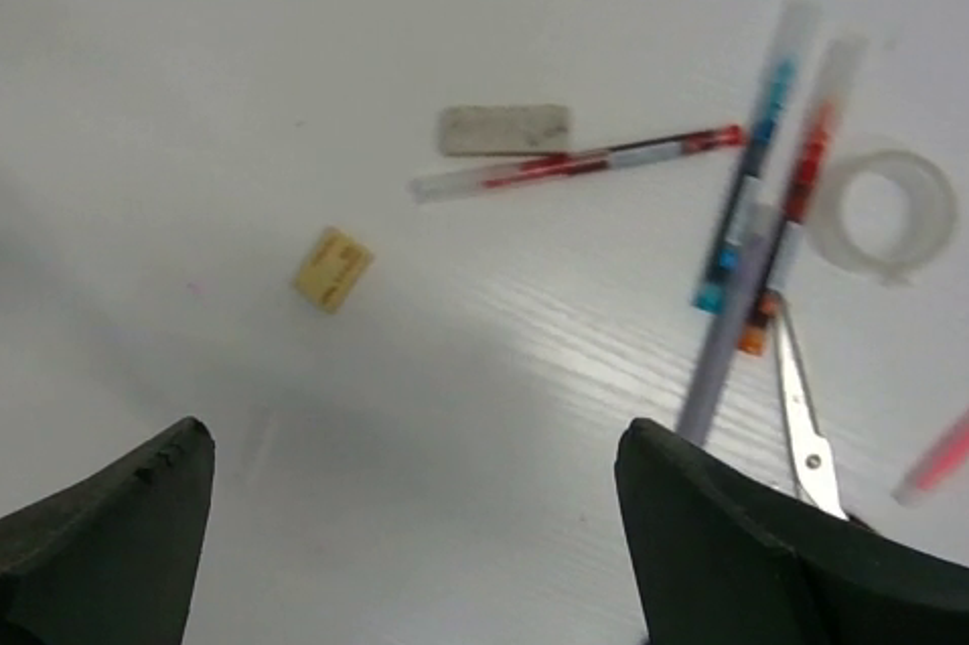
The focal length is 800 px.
> With the tape roll at (876, 213) as the goal, is the required motion of the tan eraser at (333, 266) to the left or to the right in the image?
Right.
> Locate the blue pen at (759, 159) first; is the tan eraser at (333, 266) on its left or right side in the image?
Left.
> From the scissors at (809, 412), is the gripper toward the right or left edge of the image?
Left.
